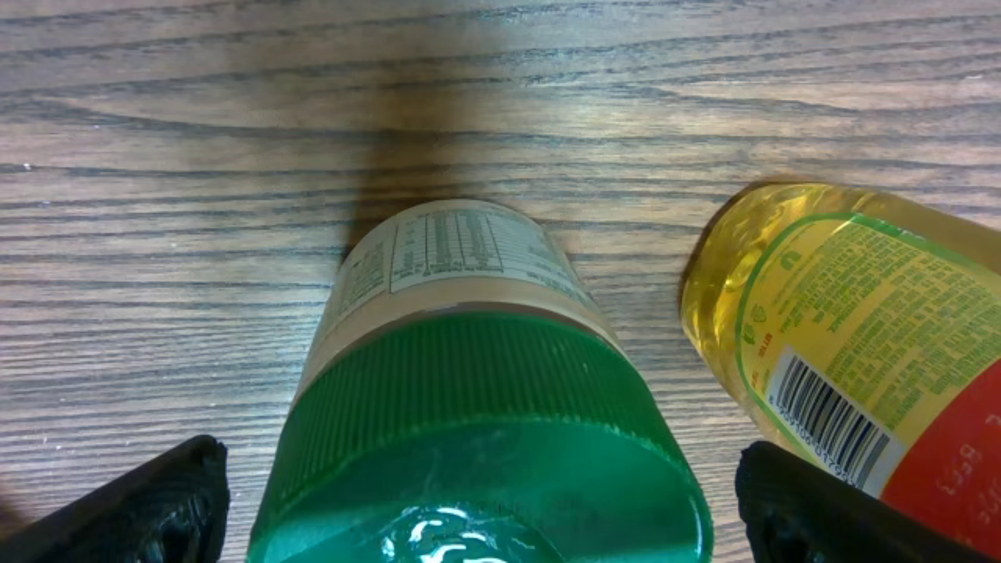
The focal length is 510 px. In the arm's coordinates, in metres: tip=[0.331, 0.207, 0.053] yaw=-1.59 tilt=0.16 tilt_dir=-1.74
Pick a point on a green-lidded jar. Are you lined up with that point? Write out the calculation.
Green-lidded jar: at (477, 448)
Where the gripper would land: (465, 312)
Offset right in the image ~ -0.005 m, ignoring height (the point only appears right of the landing spot because of the viewpoint)
Offset up in the image ~ 0.026 m, ignoring height (the point only appears below the landing spot because of the viewpoint)
Image right, in the arm's axes = (cos(yaw), sin(yaw)) = (cos(-1.59), sin(-1.59)) = (-0.019, -1.000)
Image up, in the arm's axes = (-sin(yaw), cos(yaw)) = (1.000, -0.019)
Move = offset right * image right + offset up * image up = -0.005 * (-0.019, -1.000) + 0.026 * (1.000, -0.019) = (0.026, 0.005) m
Target = tip + move = (0.331, 0.207) + (0.026, 0.005) = (0.357, 0.212) m
Distance to move = sqrt(0.026**2 + 0.005**2) = 0.026 m
Lined up (within 0.02 m)? 0.026 >= 0.02, so no
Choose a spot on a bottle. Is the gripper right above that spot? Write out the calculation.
Bottle: at (842, 280)
Where the gripper would land: (465, 312)
Offset right in the image ~ 0.073 m
Offset up in the image ~ 0.028 m
Image right, in the arm's axes = (cos(yaw), sin(yaw)) = (cos(-1.59), sin(-1.59)) = (-0.019, -1.000)
Image up, in the arm's axes = (-sin(yaw), cos(yaw)) = (1.000, -0.019)
Move = offset right * image right + offset up * image up = 0.073 * (-0.019, -1.000) + 0.028 * (1.000, -0.019) = (0.027, -0.074) m
Target = tip + move = (0.331, 0.207) + (0.027, -0.074) = (0.358, 0.133) m
Distance to move = sqrt(0.027**2 + (-0.074)**2) = 0.079 m
Lined up (within 0.02 m)? 0.079 >= 0.02, so no
